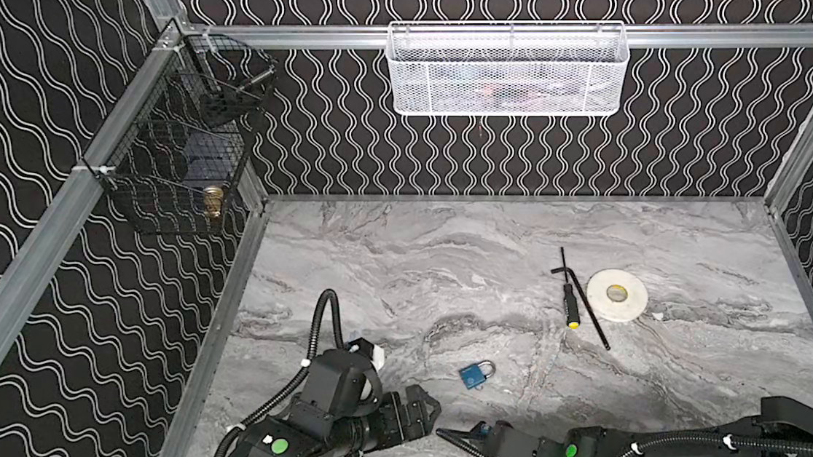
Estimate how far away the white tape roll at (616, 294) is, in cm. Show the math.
True size ≈ 11.9 cm
Endpoints: (594, 272), (638, 315)
Size in the image = sqrt((638 - 594)^2 + (315 - 272)^2) = 62 px
Focal length ≈ 540 px
Depth = focal length * true size / size in the image = 540 * 11.9 / 62 = 103.6 cm
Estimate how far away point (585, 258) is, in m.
1.12
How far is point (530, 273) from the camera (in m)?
1.09
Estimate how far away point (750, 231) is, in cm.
117.3
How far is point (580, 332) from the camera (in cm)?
101.1
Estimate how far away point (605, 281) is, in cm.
108.3
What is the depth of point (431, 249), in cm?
113.6
